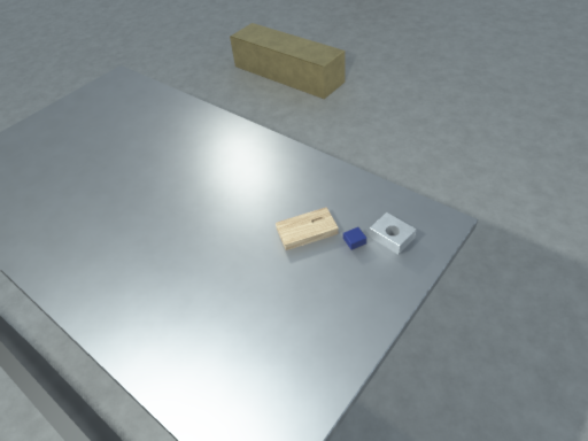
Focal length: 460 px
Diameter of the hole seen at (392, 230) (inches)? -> 1.1
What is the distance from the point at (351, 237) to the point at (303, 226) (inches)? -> 3.9
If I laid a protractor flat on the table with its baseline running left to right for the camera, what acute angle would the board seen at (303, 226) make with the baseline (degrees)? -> 19
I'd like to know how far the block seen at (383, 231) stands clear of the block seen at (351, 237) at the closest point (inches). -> 0.6
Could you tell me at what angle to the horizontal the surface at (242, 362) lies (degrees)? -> 0
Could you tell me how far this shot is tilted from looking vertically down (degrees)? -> 43
